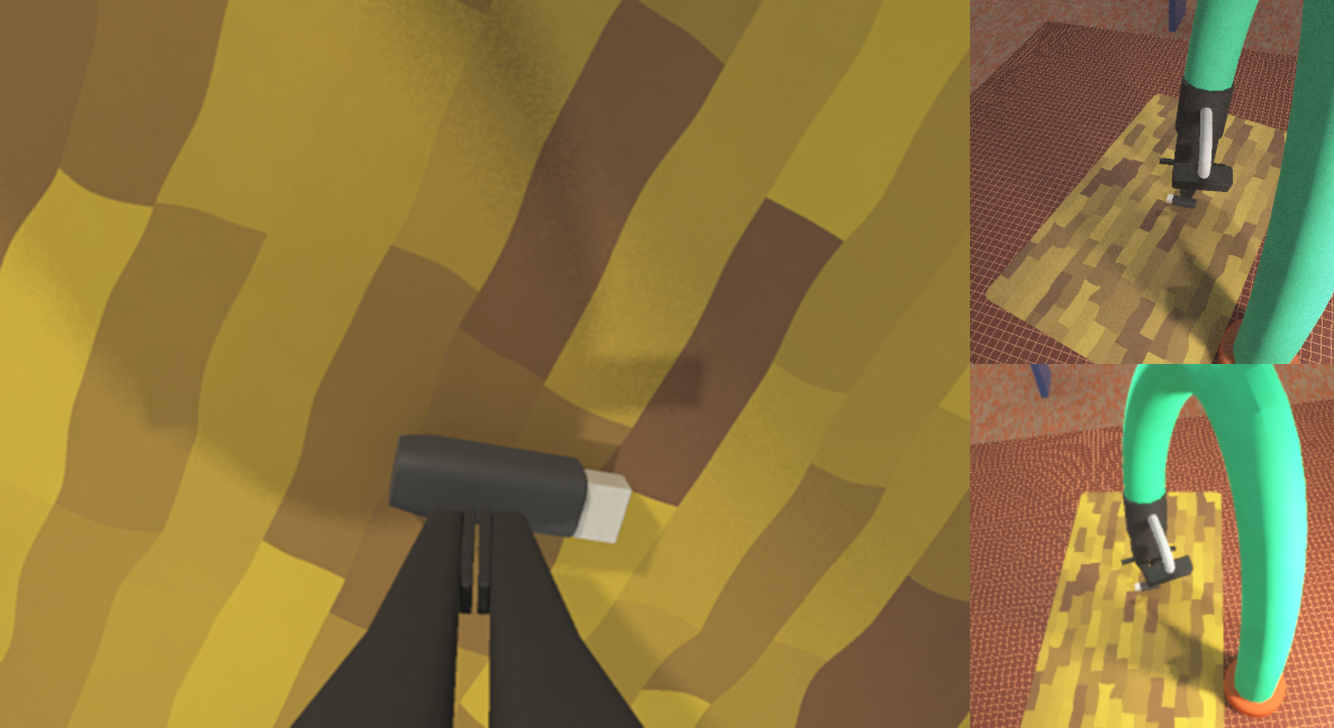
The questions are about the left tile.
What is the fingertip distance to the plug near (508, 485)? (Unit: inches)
around 0.4 inches
